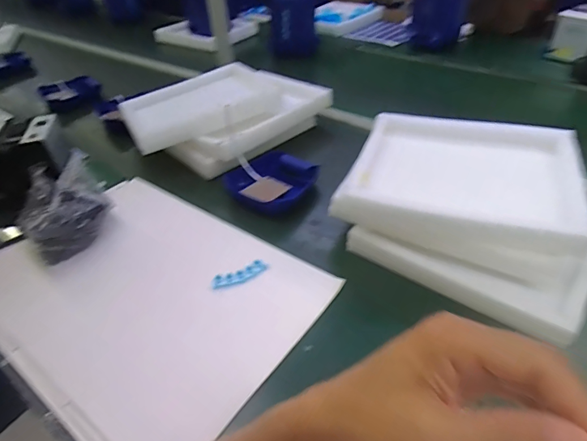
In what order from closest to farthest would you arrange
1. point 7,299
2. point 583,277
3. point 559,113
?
point 583,277, point 7,299, point 559,113

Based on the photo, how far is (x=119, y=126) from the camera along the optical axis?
1.17m

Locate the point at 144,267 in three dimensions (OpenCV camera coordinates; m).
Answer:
(-0.316, 0.099, 0.867)

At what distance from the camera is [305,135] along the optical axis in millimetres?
1061

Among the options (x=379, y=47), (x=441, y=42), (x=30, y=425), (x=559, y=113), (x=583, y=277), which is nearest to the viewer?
(x=583, y=277)

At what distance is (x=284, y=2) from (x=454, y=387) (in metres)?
1.51

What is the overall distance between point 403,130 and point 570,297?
1.310 feet

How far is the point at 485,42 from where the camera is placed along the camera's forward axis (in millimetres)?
1515

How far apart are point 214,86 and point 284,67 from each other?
640 mm

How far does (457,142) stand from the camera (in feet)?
2.54

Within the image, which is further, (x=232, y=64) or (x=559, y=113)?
(x=559, y=113)

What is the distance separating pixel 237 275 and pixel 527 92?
1.17m

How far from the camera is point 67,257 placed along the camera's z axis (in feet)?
2.47

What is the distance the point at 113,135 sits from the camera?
3.837ft

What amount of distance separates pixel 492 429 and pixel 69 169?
78.7cm

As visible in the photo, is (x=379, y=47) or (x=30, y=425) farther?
(x=379, y=47)

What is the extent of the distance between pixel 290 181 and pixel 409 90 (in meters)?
0.72

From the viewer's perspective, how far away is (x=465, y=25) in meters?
1.48

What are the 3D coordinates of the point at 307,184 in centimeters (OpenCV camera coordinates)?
(3.3, -8.5, 96.2)

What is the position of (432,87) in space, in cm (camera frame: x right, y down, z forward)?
(46.7, -44.7, 137.3)

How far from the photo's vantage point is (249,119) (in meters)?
0.98

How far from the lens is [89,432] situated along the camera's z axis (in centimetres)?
54.9

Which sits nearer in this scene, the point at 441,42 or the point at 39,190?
the point at 39,190
